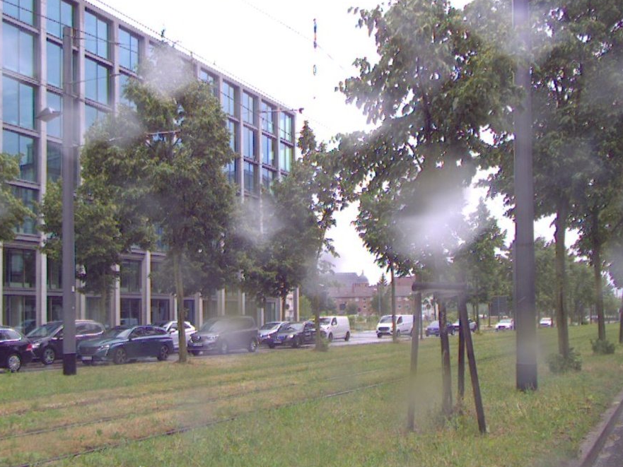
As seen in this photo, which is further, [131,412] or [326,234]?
[326,234]

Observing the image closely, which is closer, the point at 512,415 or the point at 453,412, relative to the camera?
the point at 453,412

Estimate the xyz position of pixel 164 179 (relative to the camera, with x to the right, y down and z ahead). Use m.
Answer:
(-4.69, -1.64, 21.92)

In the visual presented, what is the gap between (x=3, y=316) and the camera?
4703 centimetres

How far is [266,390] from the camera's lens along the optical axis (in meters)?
12.2

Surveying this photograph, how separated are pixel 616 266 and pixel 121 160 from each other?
87.4 feet

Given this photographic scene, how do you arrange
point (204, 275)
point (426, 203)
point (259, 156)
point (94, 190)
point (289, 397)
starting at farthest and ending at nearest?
point (259, 156) → point (204, 275) → point (94, 190) → point (289, 397) → point (426, 203)

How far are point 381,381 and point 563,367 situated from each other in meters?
5.01

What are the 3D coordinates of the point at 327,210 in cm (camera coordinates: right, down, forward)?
(65, -99, 3203)

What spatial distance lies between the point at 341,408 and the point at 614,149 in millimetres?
10366

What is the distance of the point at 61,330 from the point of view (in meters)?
17.1

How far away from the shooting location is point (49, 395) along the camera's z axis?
1158 centimetres

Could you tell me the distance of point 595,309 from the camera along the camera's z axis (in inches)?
1025

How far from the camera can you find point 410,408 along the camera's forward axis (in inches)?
378

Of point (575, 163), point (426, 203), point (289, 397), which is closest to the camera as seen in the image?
point (426, 203)

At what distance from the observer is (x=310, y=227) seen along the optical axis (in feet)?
101

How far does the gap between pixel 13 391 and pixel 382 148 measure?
320 inches

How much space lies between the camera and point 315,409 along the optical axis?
32.0ft

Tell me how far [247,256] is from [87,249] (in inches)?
627

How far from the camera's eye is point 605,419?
31.5ft

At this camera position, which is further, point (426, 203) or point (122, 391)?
point (122, 391)

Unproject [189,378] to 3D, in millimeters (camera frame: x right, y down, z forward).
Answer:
(-2616, 2980, 14541)

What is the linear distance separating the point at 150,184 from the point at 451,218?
107 ft
